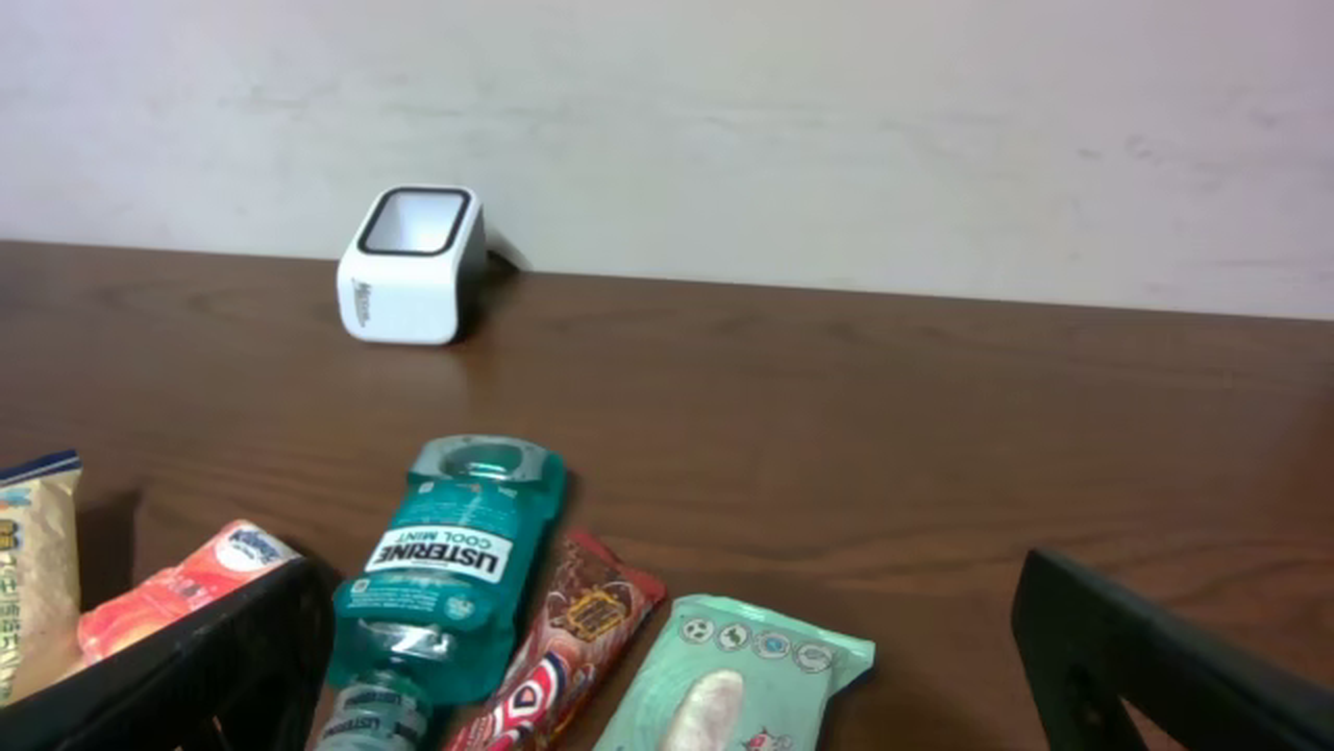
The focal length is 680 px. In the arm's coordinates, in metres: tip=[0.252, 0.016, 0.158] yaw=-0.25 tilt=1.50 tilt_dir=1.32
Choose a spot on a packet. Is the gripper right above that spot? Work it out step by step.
Packet: at (38, 545)
Where the gripper would land: below the picture
Gap right in the picture: about -0.255 m
Gap up in the picture: about 0.139 m
Picture right, in the arm's axes = (cos(yaw), sin(yaw)) = (cos(-0.25), sin(-0.25)) = (0.969, -0.247)
Picture up, in the arm's axes = (-sin(yaw), cos(yaw)) = (0.247, 0.969)
Move = gap right * picture right + gap up * picture up = -0.255 * (0.969, -0.247) + 0.139 * (0.247, 0.969) = (-0.213, 0.198) m
Target = tip + move = (0.252, 0.016) + (-0.213, 0.198) = (0.039, 0.214) m
Length of the move = sqrt((-0.213)^2 + 0.198^2) = 0.291 m
Lined up (within 0.02 m)? 0.291 >= 0.02, so no
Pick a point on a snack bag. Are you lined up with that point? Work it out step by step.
Snack bag: at (743, 670)
Where the gripper would land: below the picture
Gap right in the picture: about 0.028 m
Gap up in the picture: about 0.089 m
Picture right, in the arm's axes = (cos(yaw), sin(yaw)) = (cos(-0.25), sin(-0.25)) = (0.969, -0.247)
Picture up, in the arm's axes = (-sin(yaw), cos(yaw)) = (0.247, 0.969)
Move = gap right * picture right + gap up * picture up = 0.028 * (0.969, -0.247) + 0.089 * (0.247, 0.969) = (0.049, 0.079) m
Target = tip + move = (0.252, 0.016) + (0.049, 0.079) = (0.301, 0.095) m
Length of the move = sqrt(0.049^2 + 0.079^2) = 0.093 m
Lined up (within 0.02 m)? 0.093 >= 0.02, so no
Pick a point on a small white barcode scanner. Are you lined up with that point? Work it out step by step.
Small white barcode scanner: at (413, 259)
Where the gripper would land: below the picture
Gap right in the picture: about -0.176 m
Gap up in the picture: about 0.390 m
Picture right, in the arm's axes = (cos(yaw), sin(yaw)) = (cos(-0.25), sin(-0.25)) = (0.969, -0.247)
Picture up, in the arm's axes = (-sin(yaw), cos(yaw)) = (0.247, 0.969)
Move = gap right * picture right + gap up * picture up = -0.176 * (0.969, -0.247) + 0.390 * (0.247, 0.969) = (-0.074, 0.421) m
Target = tip + move = (0.252, 0.016) + (-0.074, 0.421) = (0.178, 0.437) m
Length of the move = sqrt((-0.074)^2 + 0.421^2) = 0.427 m
Lined up (within 0.02 m)? 0.427 >= 0.02, so no
